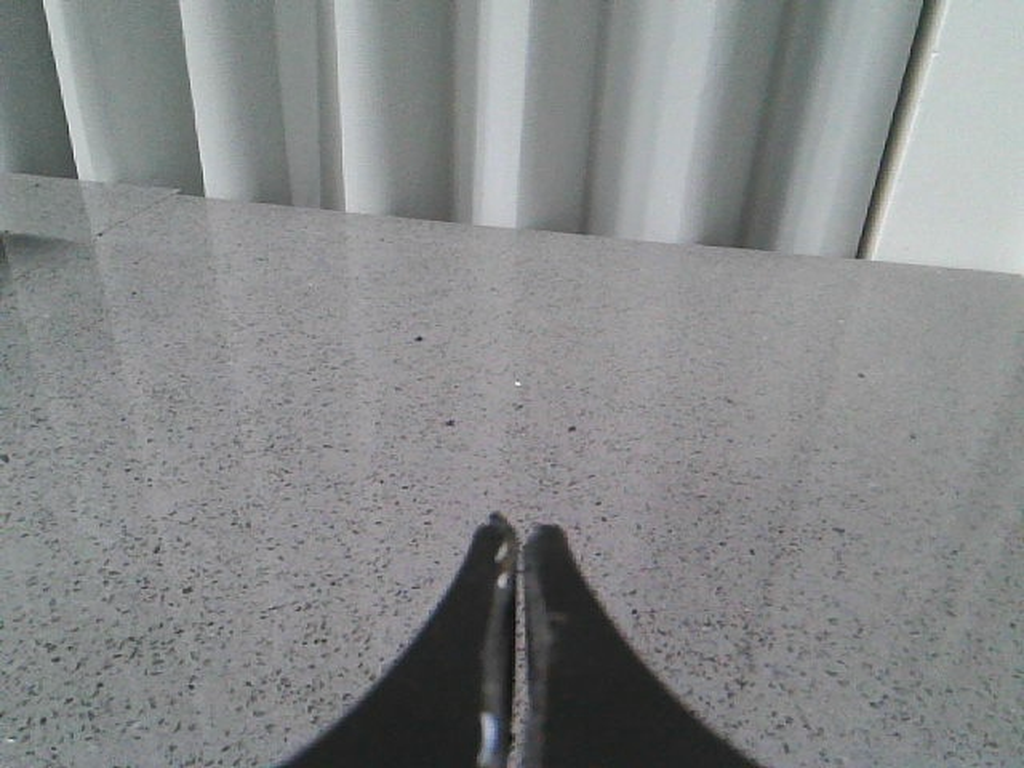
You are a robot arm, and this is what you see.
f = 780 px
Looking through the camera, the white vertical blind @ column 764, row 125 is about 24.2 inches away.
